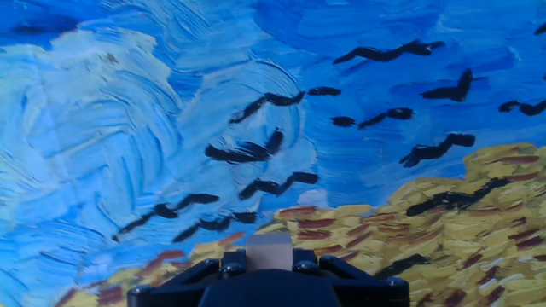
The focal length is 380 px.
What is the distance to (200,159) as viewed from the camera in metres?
0.34

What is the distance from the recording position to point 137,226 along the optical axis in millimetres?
347

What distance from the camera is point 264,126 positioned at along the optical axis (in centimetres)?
34.2

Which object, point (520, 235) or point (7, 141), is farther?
point (520, 235)

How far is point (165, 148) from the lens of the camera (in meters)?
0.34

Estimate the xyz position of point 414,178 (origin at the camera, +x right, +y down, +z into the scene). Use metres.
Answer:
(0.125, 0.026, 0.350)

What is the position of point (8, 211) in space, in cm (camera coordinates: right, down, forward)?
(-23.6, 5.4, 34.2)

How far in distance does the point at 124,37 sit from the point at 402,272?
0.33 meters

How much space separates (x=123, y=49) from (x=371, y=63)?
8.48 inches

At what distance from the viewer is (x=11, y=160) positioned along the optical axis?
338mm

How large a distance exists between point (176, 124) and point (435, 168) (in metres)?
0.24

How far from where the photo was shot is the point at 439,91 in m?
0.34

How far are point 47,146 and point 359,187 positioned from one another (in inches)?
10.94

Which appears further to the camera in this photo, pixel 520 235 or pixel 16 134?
pixel 520 235

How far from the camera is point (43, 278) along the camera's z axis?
0.35 metres

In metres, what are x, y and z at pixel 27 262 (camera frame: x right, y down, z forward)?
(-0.223, 0.101, 0.347)

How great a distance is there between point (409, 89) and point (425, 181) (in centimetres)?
8.4

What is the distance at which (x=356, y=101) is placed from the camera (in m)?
0.34

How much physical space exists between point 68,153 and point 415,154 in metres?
0.31

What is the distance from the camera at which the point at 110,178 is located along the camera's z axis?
342mm
